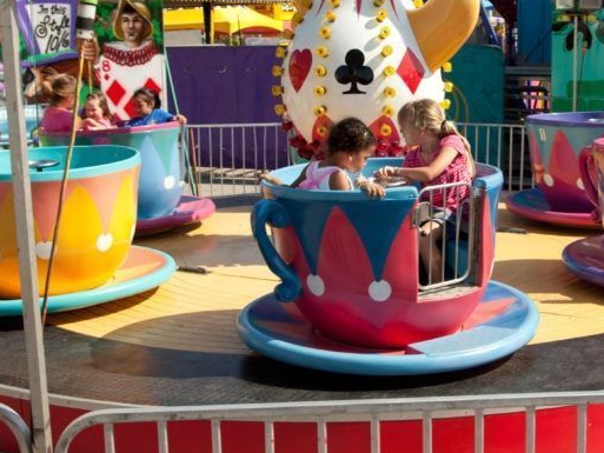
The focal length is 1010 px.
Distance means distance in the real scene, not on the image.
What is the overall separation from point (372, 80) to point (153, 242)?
1.83m

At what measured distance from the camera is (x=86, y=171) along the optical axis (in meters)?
4.49

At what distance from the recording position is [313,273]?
12.4 ft

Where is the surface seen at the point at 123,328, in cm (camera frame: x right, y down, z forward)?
(-78, 45, 451)

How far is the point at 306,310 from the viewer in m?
3.90

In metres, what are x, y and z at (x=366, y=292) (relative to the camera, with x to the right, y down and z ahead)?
(0.24, 0.24, 3.69)

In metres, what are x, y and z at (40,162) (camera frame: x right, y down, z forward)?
(-1.32, -0.32, 5.22)

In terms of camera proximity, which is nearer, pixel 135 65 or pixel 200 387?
pixel 200 387

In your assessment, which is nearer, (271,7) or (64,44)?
(64,44)

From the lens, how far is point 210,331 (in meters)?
4.42

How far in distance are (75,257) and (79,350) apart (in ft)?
1.82

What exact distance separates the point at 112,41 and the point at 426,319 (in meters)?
7.26

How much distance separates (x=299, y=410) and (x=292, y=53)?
11.9ft

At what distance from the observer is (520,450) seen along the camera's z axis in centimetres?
339

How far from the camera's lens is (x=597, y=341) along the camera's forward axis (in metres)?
4.04

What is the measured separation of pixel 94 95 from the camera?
22.7 ft

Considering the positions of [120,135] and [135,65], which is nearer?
[120,135]

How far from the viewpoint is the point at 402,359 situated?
3.61 meters

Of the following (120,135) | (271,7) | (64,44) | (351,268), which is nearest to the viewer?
(351,268)

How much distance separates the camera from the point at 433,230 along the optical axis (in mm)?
3976

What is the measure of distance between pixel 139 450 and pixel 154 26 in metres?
7.51

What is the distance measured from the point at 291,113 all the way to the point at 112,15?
5096mm

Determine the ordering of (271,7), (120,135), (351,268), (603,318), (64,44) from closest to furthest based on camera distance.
(351,268)
(603,318)
(120,135)
(64,44)
(271,7)
